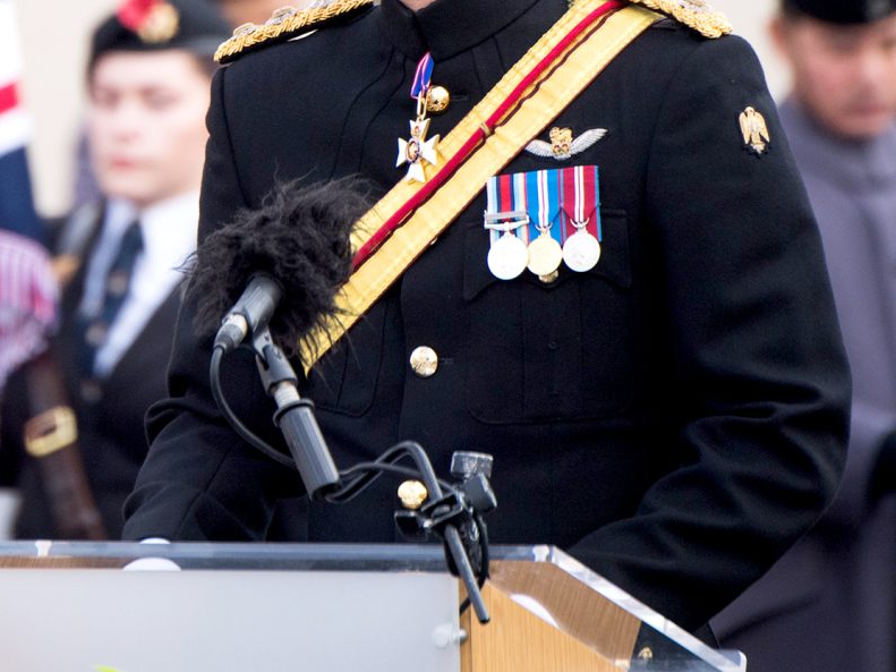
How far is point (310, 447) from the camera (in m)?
15.833
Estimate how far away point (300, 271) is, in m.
16.036
